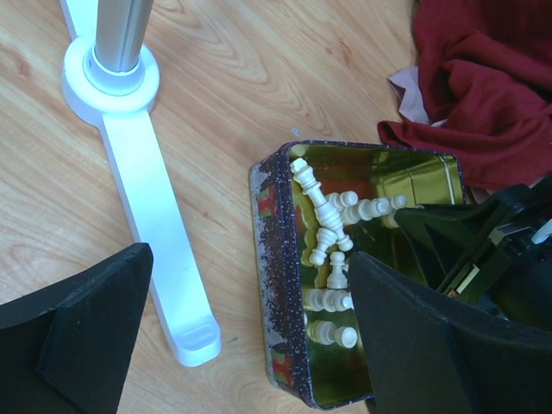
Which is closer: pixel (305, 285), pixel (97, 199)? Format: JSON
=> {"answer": "pixel (97, 199)"}
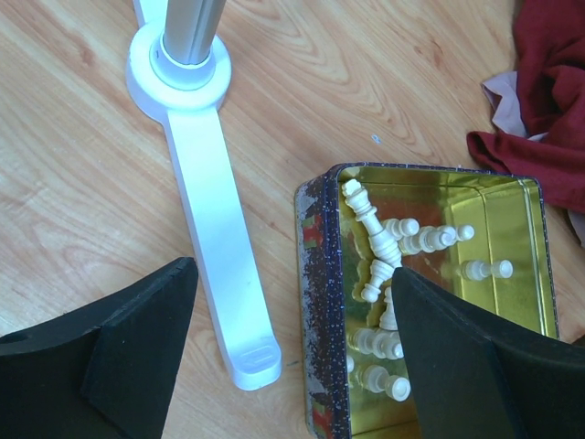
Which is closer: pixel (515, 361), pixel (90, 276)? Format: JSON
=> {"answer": "pixel (515, 361)"}
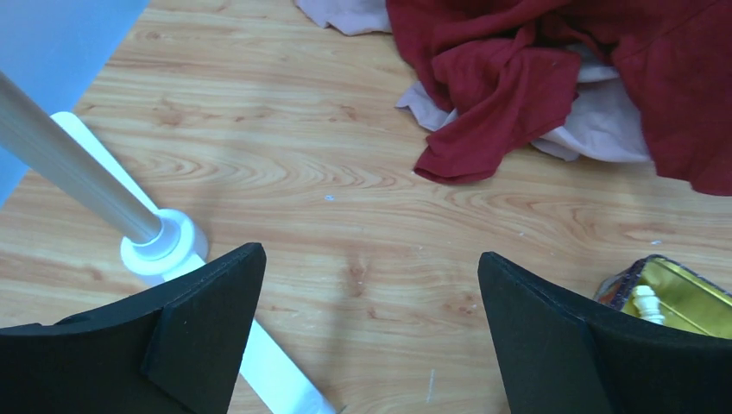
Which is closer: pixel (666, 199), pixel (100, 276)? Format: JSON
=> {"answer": "pixel (100, 276)"}
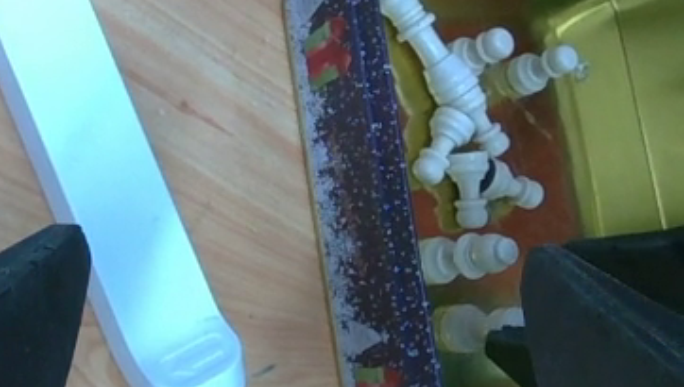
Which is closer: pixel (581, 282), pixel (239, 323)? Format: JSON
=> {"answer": "pixel (581, 282)"}
